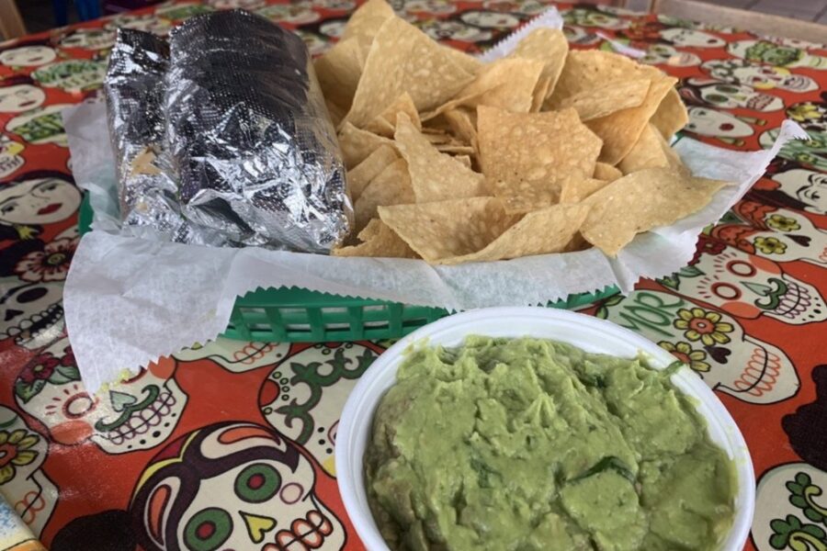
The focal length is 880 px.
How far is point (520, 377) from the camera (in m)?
0.34
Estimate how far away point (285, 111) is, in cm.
42.4
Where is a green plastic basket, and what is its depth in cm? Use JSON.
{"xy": [328, 311], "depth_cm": 40.0}
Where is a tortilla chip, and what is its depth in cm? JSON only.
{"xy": [642, 205], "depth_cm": 44.5}
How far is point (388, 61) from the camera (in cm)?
51.4
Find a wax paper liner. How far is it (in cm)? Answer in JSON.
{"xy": [207, 284], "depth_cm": 39.2}
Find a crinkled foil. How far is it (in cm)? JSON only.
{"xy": [225, 137], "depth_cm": 40.9}
